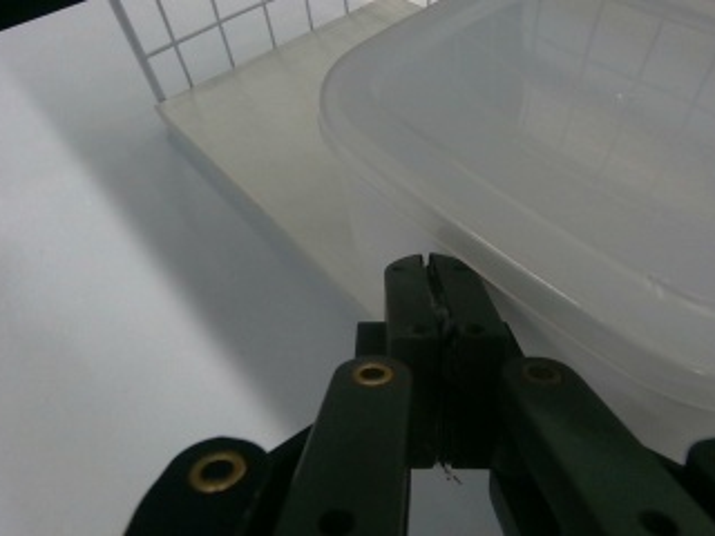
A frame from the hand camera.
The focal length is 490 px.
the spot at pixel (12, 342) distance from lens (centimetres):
18.2
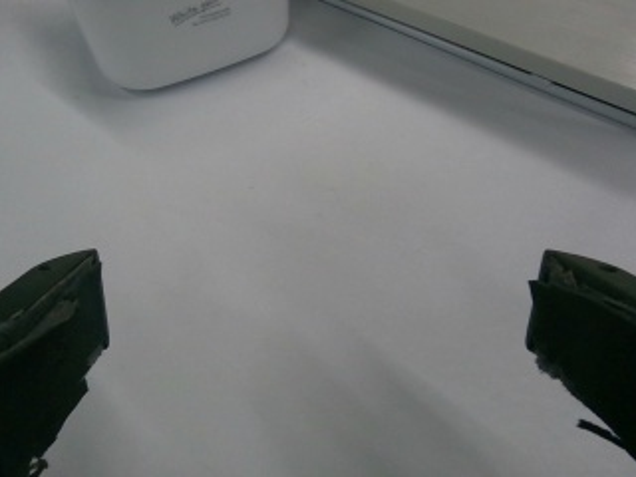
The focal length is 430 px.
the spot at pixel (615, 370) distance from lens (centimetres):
7.4
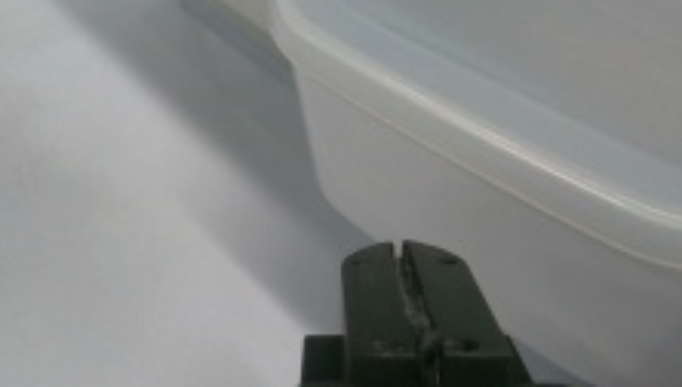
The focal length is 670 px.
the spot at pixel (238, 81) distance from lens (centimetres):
25.9
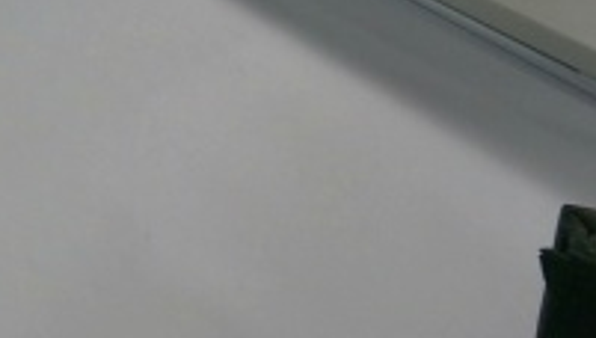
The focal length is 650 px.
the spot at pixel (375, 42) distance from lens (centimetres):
24.0
